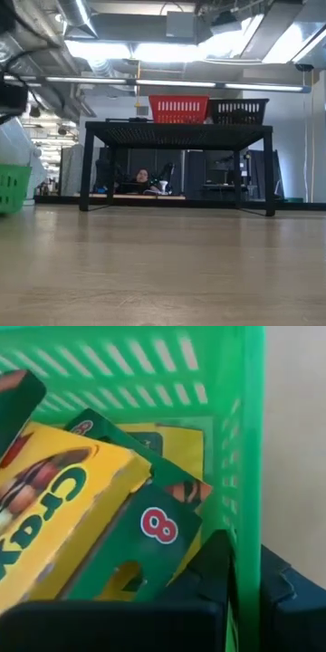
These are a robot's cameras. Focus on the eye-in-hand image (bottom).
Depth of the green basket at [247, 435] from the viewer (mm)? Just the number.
68
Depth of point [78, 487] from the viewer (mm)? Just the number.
96
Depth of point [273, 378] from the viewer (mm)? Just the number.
122
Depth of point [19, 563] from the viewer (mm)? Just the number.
92
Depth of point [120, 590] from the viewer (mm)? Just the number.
98
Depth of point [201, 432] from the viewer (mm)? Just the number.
137
